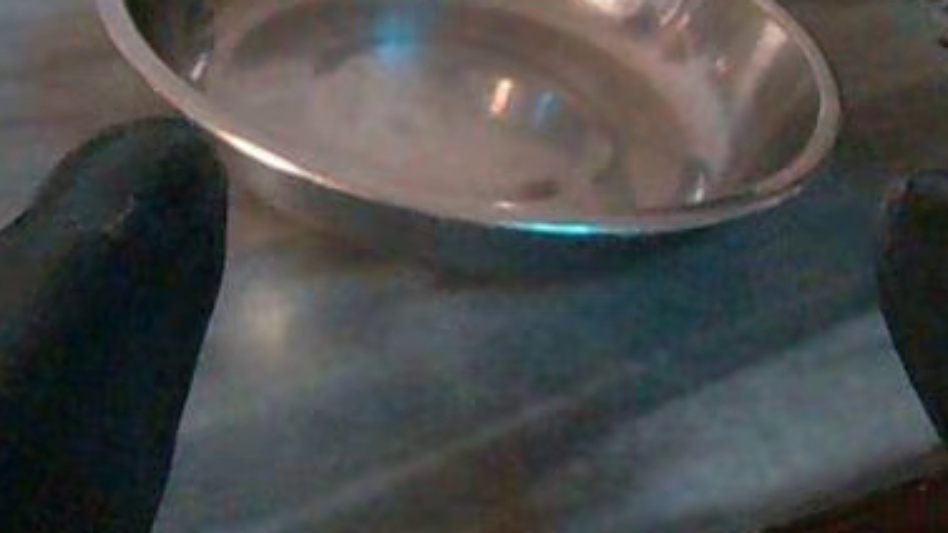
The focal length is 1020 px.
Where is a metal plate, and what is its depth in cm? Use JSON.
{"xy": [416, 51], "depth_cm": 25.1}
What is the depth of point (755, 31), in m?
0.245
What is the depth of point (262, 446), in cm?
15.4
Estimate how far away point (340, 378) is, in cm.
16.7
